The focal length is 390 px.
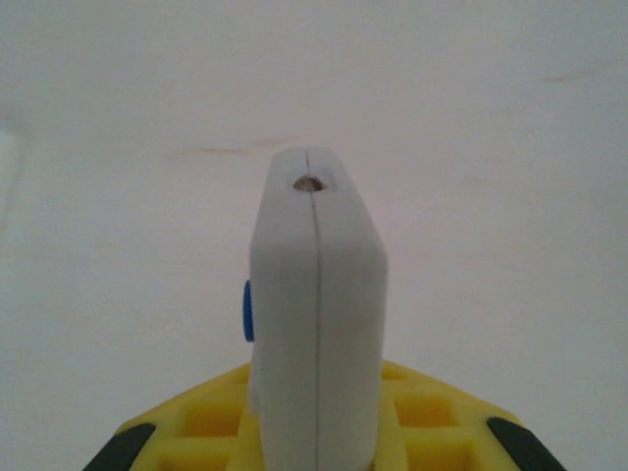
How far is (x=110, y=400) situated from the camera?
0.220 m

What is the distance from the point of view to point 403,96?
251 millimetres

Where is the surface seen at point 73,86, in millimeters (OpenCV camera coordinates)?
(-145, -89, 229)

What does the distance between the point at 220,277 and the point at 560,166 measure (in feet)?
0.778

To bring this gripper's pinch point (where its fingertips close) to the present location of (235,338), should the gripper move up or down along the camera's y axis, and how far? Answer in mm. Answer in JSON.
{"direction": "down", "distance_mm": 27}

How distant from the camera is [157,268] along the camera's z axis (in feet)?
0.746

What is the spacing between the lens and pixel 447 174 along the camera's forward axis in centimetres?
25.1

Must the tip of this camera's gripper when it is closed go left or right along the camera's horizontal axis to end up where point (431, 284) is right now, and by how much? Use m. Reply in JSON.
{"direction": "right", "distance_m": 0.073}

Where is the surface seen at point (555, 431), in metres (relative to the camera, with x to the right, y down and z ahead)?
(0.157, 0.128, 0.248)

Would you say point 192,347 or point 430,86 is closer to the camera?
point 192,347

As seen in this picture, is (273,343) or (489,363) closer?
(273,343)

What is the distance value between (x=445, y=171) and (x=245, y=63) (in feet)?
0.476

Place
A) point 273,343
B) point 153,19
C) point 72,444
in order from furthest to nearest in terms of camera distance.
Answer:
point 153,19
point 72,444
point 273,343

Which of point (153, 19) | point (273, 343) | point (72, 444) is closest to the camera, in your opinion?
point (273, 343)

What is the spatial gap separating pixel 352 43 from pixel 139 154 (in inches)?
5.96

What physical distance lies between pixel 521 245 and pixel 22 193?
12.20 inches

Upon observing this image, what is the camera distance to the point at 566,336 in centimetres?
25.3

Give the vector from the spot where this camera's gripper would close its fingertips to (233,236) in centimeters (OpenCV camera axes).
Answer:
(-5.1, -3.4, 14.0)

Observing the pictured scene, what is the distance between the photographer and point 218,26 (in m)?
0.241

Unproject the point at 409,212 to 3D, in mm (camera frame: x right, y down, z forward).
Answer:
(61, -14, 246)

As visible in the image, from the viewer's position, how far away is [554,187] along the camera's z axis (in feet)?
0.849

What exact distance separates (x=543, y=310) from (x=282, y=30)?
24.9 centimetres

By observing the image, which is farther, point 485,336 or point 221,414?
point 485,336

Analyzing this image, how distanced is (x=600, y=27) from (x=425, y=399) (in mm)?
323

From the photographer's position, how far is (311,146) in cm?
24.2

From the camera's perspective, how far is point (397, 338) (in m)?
0.241

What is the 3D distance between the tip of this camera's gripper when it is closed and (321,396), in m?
0.045
